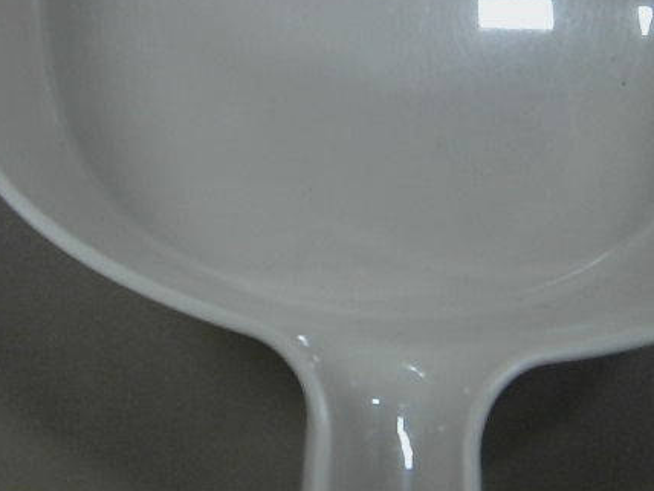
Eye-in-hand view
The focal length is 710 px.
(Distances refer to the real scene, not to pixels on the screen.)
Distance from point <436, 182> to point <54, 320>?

11.2 cm

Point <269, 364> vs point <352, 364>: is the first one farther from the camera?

yep

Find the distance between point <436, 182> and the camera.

20.2 cm

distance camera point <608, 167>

20.6 cm

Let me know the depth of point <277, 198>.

19.8 cm

